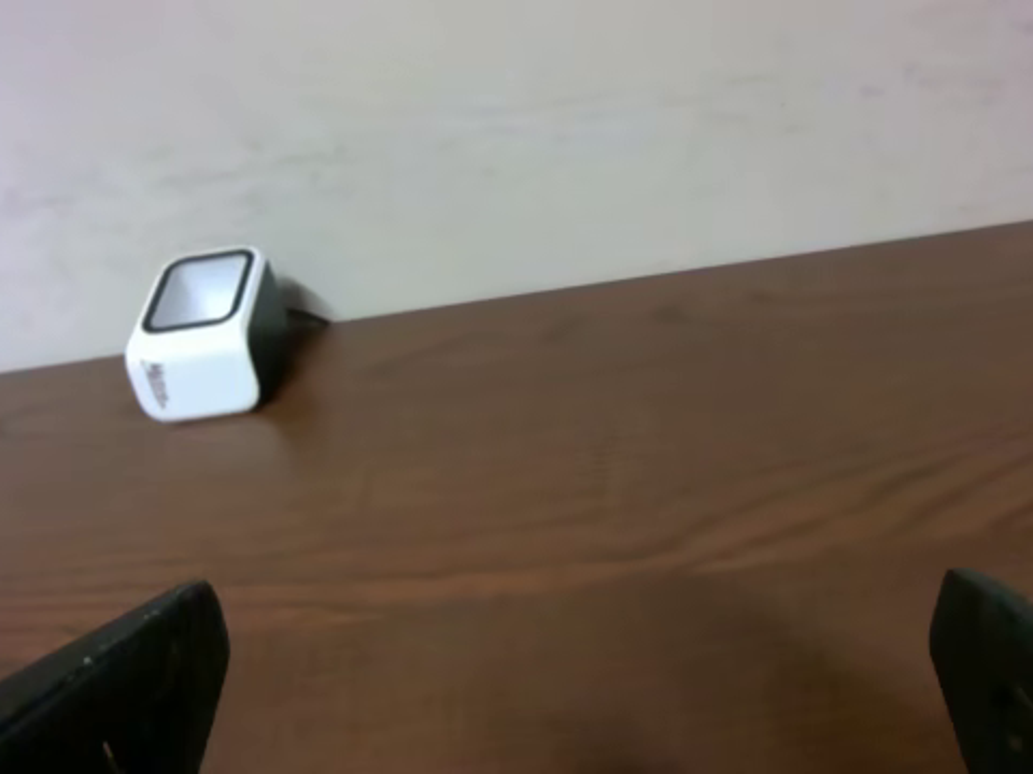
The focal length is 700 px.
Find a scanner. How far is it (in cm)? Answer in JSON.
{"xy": [205, 338], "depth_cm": 47.9}
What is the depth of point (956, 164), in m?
0.580
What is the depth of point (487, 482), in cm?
40.5
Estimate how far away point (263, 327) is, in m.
0.524
